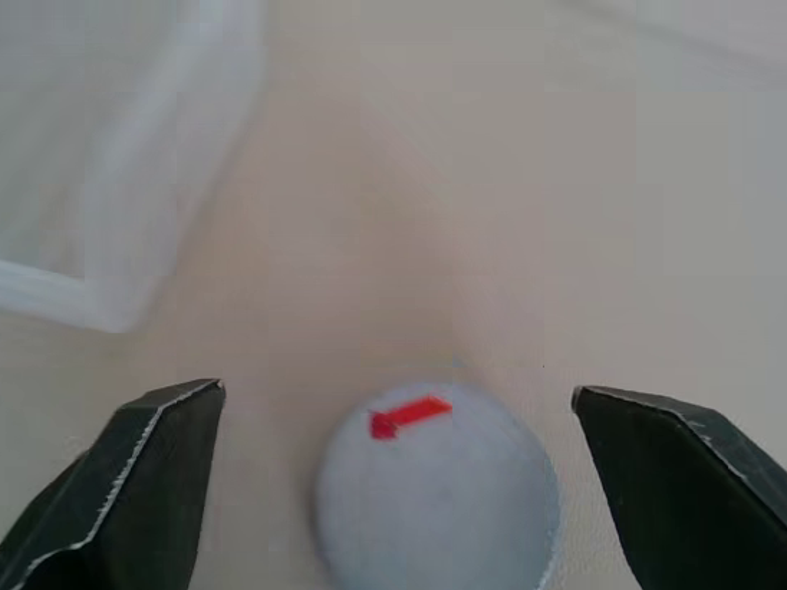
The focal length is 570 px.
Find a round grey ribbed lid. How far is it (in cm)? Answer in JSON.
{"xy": [438, 510], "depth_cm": 11.8}
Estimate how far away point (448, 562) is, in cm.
11.4
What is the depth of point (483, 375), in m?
0.14
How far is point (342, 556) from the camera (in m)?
0.12
